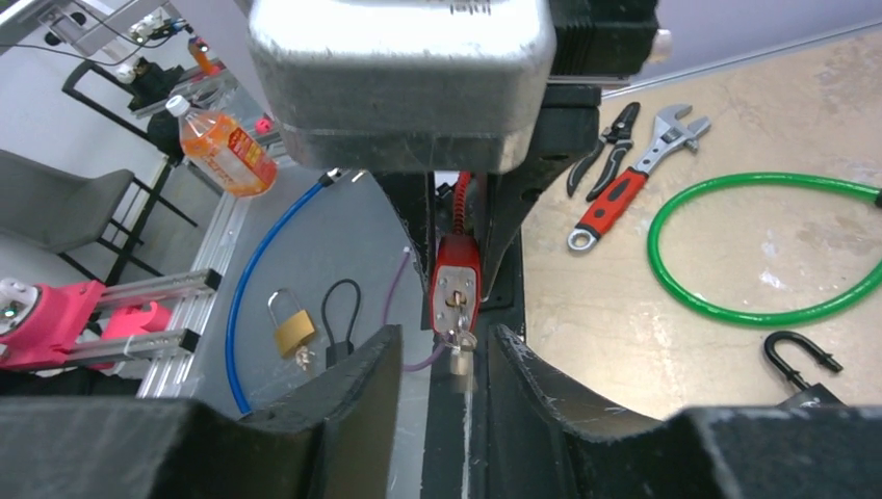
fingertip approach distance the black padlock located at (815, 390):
86 mm
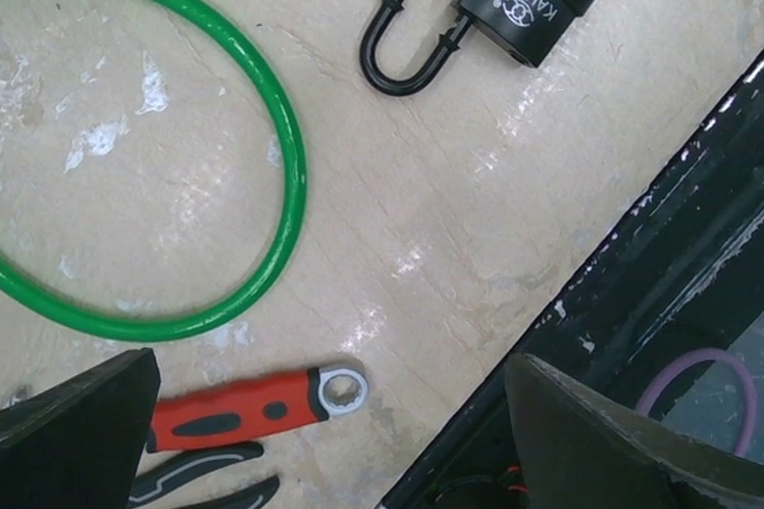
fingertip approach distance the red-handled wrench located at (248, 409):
83 mm
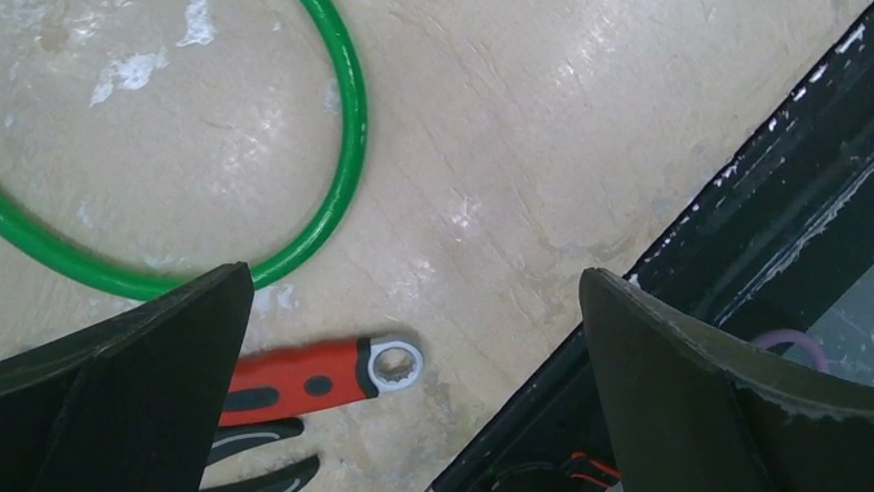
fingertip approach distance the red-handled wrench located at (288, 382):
32 mm
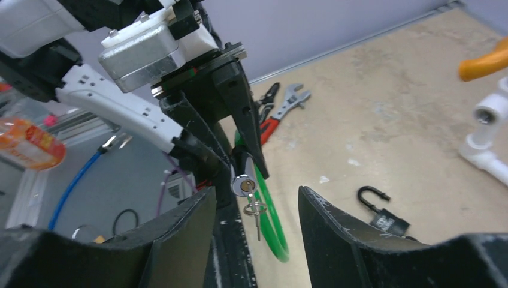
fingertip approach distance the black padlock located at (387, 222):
117 mm
